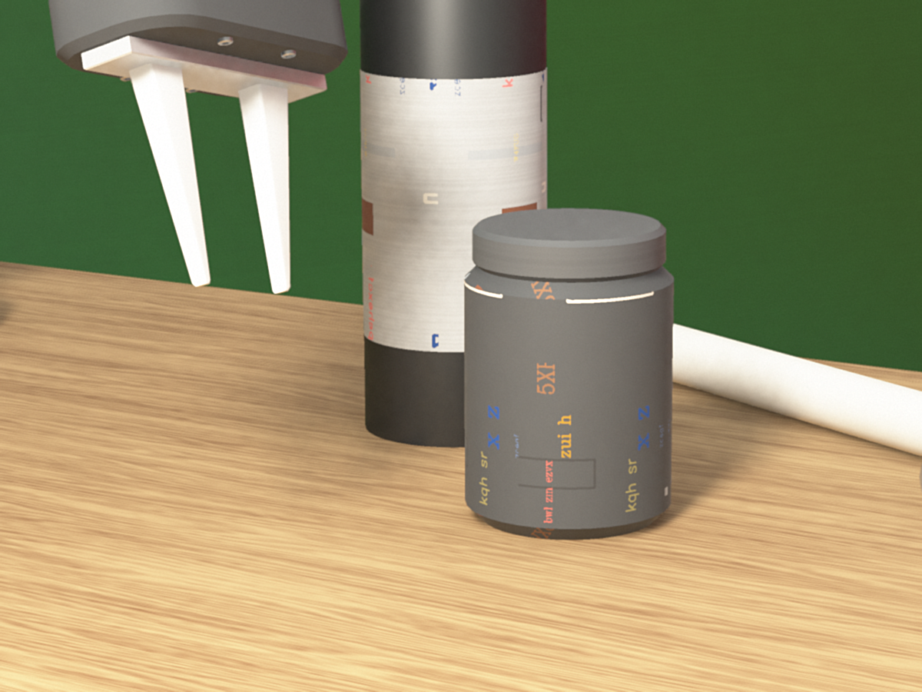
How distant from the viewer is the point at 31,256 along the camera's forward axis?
3.40 meters

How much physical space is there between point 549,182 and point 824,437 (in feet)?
8.73

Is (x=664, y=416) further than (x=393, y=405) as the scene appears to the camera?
No

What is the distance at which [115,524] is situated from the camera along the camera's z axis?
3.276 ft

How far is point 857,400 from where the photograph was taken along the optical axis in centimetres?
109.8

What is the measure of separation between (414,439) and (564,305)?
17.3 cm

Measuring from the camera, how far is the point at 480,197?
1.08 m

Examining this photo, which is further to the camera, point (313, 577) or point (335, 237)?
point (335, 237)

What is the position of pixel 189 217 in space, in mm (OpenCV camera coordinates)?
(-88, -42, 881)

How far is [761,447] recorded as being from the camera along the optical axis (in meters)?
1.10

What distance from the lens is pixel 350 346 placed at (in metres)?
1.29

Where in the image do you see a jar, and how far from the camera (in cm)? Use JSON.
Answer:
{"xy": [568, 373], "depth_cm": 95.7}

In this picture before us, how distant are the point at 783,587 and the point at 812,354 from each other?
316.4 centimetres

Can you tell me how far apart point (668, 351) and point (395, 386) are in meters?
0.16

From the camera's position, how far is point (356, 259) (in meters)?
3.63

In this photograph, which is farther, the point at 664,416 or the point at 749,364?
the point at 749,364

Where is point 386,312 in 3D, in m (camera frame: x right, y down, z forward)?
(-0.030, -0.014, 1.103)

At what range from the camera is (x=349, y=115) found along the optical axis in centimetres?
358.6
